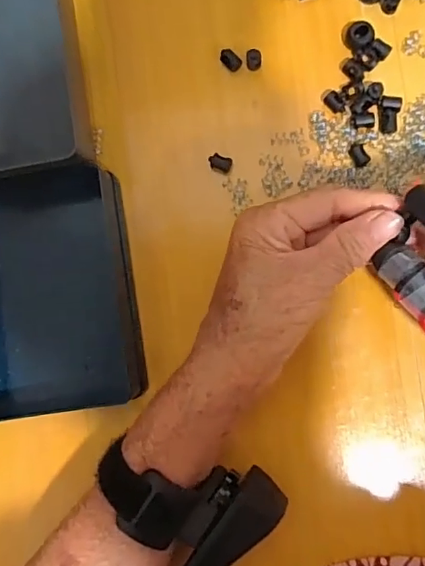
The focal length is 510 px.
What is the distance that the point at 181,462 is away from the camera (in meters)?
0.26

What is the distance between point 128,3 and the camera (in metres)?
0.34

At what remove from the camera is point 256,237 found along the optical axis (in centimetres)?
25.4

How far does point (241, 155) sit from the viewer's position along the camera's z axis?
1.063 ft

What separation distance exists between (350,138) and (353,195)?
7.6 cm

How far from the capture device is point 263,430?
1.050 feet

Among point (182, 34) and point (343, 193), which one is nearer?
point (343, 193)

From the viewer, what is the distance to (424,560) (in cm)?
30.1

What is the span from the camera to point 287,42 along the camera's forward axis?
1.069 ft

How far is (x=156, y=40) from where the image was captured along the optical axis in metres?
0.34

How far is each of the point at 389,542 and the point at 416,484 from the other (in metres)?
0.04

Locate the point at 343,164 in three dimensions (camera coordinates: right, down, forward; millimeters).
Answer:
(84, -76, 316)

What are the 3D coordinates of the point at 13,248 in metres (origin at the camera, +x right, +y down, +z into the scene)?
(-0.142, -0.026, 0.366)

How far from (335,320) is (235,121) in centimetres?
14.4

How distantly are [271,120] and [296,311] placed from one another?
0.14m

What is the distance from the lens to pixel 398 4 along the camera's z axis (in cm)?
31.6

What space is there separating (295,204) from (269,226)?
0.02 meters

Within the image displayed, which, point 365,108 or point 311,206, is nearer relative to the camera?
point 311,206

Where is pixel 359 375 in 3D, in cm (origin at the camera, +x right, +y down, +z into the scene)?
(9.2, 5.7, 31.5)

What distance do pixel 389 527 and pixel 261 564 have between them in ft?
0.27

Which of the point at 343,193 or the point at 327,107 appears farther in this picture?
the point at 327,107
